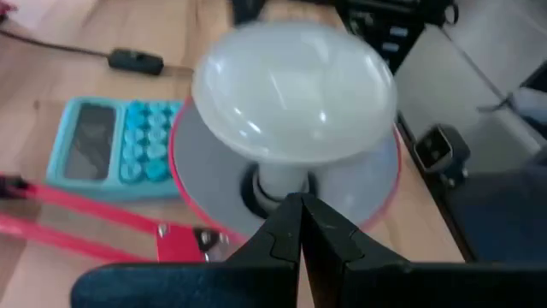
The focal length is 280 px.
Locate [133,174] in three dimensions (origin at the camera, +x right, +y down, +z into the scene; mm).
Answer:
(-121, 15, 235)

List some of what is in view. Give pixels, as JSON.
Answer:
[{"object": "socket", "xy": [267, 203]}]

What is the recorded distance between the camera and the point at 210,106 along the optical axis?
0.114 metres

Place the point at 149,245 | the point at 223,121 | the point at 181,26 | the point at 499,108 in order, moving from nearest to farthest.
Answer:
the point at 223,121 < the point at 149,245 < the point at 181,26 < the point at 499,108

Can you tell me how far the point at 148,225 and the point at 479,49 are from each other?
3.220 m

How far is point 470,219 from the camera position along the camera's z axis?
0.321m

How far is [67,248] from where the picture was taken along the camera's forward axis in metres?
0.211

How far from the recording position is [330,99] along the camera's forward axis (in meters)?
0.113

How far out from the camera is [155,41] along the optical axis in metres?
0.395

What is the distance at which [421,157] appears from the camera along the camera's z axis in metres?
0.340

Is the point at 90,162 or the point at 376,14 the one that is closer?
the point at 90,162

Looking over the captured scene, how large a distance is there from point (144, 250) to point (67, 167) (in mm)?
94

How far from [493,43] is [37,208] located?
10.796 feet

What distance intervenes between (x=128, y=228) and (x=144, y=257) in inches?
1.20

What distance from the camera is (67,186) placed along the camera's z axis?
0.218m

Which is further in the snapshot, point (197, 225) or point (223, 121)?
point (197, 225)

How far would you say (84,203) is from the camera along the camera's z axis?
20.9 cm

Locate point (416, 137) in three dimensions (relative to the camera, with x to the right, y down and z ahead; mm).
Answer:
(190, -26, 371)
